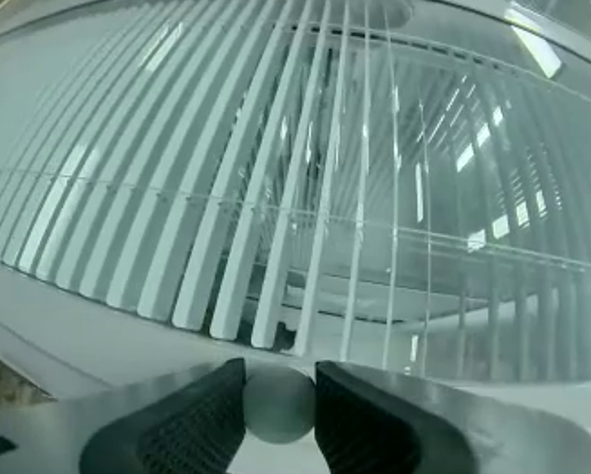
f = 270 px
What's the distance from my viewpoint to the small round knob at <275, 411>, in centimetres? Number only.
10
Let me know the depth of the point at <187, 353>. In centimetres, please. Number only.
11
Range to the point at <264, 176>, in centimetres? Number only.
17
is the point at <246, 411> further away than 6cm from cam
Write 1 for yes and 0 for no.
1
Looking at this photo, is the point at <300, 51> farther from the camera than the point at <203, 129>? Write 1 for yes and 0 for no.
1
